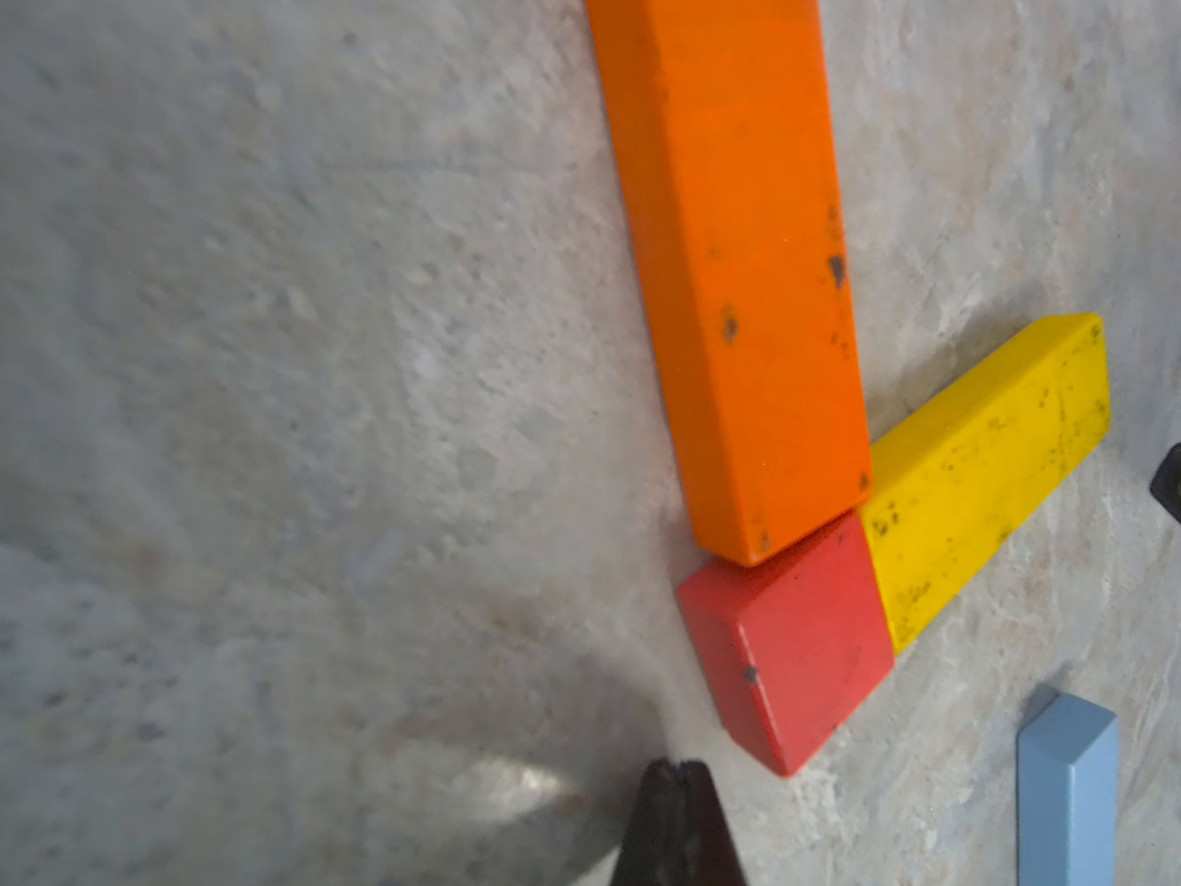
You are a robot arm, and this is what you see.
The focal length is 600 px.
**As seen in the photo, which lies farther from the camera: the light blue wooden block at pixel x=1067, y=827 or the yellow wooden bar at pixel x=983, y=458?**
The light blue wooden block.

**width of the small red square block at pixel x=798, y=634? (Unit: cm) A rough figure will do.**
~3 cm.

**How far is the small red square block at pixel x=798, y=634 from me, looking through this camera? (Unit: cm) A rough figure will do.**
~9 cm.

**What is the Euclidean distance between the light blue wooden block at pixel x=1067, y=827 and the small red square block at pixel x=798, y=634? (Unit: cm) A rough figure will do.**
~13 cm.

